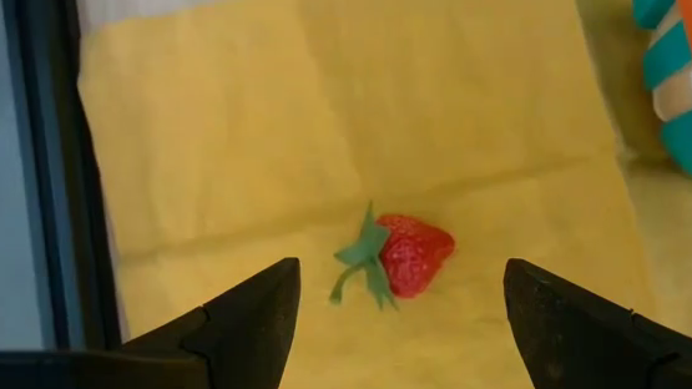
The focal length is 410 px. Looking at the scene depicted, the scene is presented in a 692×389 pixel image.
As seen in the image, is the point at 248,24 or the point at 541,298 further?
the point at 248,24

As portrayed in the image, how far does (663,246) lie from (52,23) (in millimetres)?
285

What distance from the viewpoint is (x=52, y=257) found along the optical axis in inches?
7.15

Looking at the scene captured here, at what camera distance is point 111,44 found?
0.653ft

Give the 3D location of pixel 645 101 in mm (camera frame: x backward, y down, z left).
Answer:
(-155, -37, -120)

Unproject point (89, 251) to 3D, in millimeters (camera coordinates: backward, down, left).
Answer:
(-186, 26, 116)

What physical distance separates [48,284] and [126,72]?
4.00 inches

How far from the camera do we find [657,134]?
6.03 inches

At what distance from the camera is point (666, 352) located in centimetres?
5.7

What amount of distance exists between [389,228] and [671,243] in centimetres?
11.1

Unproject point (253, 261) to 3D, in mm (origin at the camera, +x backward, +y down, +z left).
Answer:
(-182, 30, 41)

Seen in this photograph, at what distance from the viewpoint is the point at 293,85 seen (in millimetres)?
185

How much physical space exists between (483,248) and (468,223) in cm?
1.2

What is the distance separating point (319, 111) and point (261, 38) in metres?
0.04

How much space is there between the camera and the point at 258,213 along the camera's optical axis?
18.4 centimetres

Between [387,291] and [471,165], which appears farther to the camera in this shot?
[471,165]

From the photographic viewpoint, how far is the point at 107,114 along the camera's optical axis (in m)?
0.20

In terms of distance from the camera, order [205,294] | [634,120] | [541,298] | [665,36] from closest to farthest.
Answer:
[541,298] < [665,36] < [634,120] < [205,294]

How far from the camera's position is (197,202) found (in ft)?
0.62

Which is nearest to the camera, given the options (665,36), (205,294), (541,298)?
(541,298)

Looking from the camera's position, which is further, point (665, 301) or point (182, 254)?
point (182, 254)

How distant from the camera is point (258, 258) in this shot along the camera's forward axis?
18.2cm

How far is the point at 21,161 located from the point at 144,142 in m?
0.05
